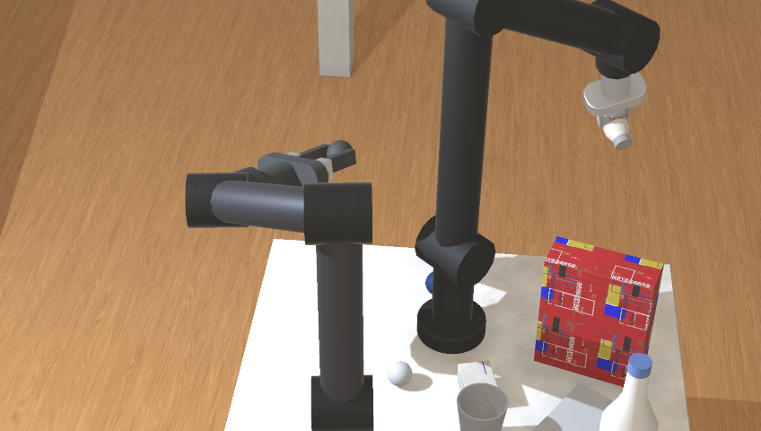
Is it pixel (127, 414) or the ball located at (399, 373) that's closer to the camera?
Answer: The ball located at (399, 373), I think.
Depth of the box located at (595, 310) from the viewer?
Answer: Around 1.97 metres.
How far away does pixel (685, 317) sit from the point where this was shot?
Answer: Around 3.17 metres.
camera to pixel (304, 250) distance pls
Answer: It's 2.30 metres away.
